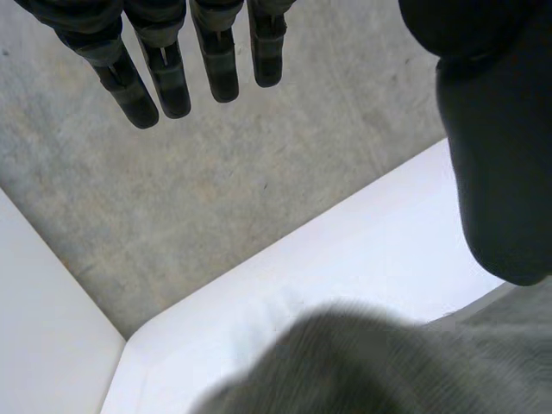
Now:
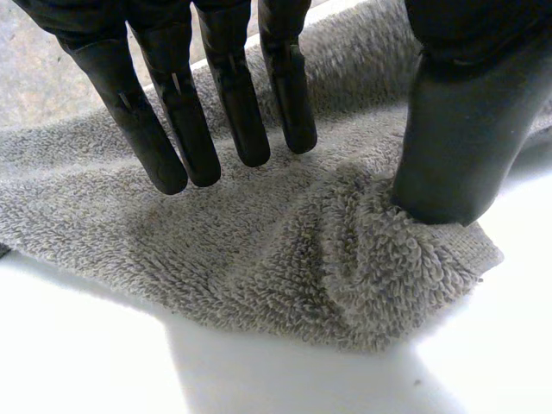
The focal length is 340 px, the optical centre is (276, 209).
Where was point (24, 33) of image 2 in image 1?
[241, 168]
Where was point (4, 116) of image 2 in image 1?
[217, 244]
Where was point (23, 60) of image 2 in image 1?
[238, 192]
